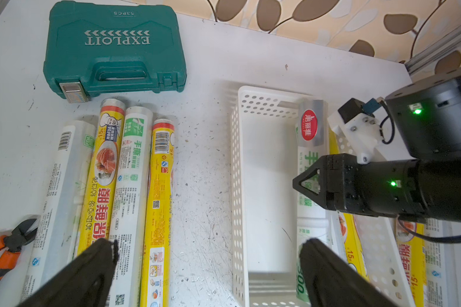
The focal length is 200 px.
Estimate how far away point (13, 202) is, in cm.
29.8
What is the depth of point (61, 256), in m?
0.25
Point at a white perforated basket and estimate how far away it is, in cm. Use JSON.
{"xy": [266, 192], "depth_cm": 38.4}
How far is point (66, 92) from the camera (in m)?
0.34
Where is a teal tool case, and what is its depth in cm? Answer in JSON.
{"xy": [114, 49], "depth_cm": 37.1}
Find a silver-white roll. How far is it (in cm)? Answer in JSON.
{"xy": [308, 132], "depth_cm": 32.3}
